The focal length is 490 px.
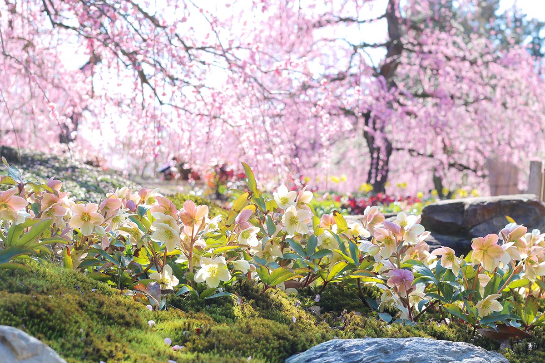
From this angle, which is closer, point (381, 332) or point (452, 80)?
point (381, 332)

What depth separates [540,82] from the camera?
11.0 m

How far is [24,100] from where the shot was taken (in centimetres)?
1052

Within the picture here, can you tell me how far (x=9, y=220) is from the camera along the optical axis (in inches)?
69.7

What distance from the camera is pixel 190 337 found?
1.55 metres

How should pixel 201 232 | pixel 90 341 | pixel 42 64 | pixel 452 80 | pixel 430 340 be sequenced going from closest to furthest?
pixel 90 341 < pixel 430 340 < pixel 201 232 < pixel 42 64 < pixel 452 80

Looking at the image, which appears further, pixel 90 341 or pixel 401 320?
pixel 401 320

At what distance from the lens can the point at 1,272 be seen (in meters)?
1.55

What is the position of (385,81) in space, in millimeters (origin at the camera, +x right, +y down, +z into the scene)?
(2186, -1931, 9406)

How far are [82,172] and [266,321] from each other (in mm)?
4030

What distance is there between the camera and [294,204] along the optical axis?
2.15 m

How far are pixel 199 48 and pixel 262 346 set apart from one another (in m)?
3.50

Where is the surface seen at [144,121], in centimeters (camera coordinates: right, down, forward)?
(-134, -62, 508)

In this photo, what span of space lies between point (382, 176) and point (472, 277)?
8.30 meters

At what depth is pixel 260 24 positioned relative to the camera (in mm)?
7945

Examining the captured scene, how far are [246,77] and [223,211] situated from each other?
168 centimetres

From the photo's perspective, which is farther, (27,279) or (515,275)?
(515,275)

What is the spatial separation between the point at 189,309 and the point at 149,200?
2.35ft

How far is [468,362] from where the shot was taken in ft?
5.09

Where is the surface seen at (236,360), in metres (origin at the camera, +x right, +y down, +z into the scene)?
(-0.10, 0.52, 1.41)

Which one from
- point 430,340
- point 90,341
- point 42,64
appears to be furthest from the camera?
point 42,64

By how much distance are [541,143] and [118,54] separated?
38.1ft

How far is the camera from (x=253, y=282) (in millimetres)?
2057
